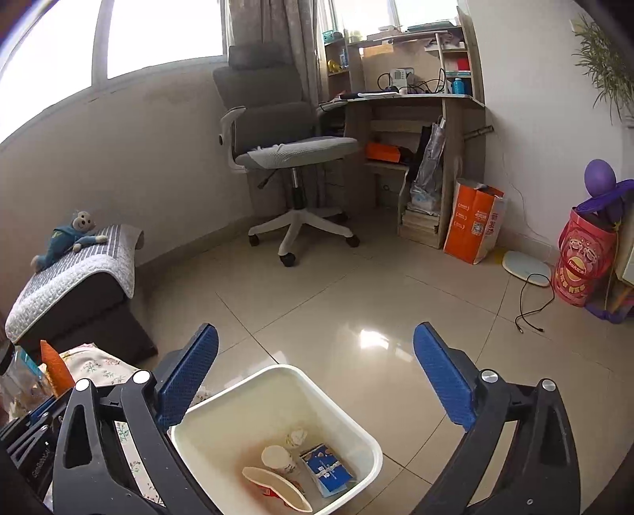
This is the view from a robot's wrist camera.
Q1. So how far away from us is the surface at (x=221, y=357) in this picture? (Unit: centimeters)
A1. 65.6

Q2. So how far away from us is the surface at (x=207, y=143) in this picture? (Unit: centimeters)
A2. 108.8

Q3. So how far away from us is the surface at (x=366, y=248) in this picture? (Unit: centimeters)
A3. 111.5

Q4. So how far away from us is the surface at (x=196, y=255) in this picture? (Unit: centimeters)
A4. 125.0

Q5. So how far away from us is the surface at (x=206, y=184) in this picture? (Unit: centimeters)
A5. 117.6

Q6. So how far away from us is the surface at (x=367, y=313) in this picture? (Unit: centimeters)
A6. 77.0

